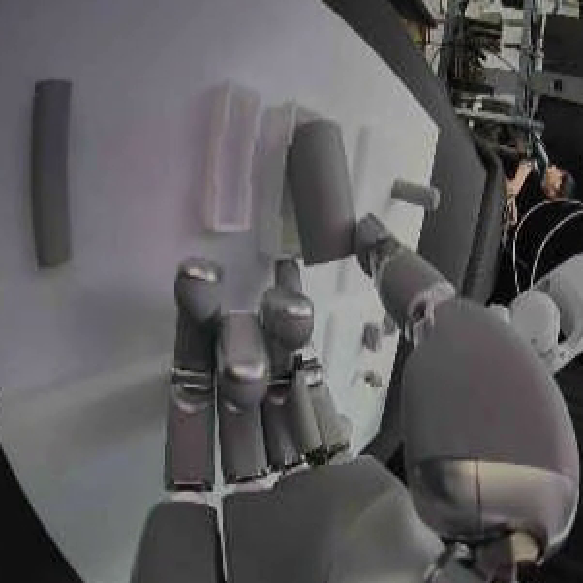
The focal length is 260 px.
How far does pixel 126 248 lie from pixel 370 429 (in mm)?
350

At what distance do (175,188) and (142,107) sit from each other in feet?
0.106

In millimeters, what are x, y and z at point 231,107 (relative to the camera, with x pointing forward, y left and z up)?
(116, 32, 71)

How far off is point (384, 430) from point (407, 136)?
373 millimetres

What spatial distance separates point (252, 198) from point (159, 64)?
0.231 feet

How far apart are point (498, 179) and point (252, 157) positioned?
1.028 metres

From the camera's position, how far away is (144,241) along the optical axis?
109 mm

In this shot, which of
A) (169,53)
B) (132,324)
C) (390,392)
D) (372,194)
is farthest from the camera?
(390,392)

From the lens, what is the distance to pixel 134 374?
0.118 meters

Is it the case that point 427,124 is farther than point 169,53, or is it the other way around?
point 427,124

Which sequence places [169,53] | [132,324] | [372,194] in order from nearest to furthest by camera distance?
[169,53]
[132,324]
[372,194]

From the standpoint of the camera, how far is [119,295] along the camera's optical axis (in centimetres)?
10.7

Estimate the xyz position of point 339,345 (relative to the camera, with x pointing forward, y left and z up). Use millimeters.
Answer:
(228, -43, -39)

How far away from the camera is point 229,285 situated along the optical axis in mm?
141

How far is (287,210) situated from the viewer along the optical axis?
15.0 cm

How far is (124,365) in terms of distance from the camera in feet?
0.373

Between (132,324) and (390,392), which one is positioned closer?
(132,324)

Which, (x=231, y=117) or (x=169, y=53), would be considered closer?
(x=169, y=53)

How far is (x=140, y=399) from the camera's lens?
122 millimetres

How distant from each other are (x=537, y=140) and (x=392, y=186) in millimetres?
1011

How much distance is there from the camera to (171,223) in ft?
0.377

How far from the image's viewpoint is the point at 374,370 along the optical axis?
0.295 m

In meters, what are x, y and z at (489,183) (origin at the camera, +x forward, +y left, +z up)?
(0.741, -0.706, 0.339)
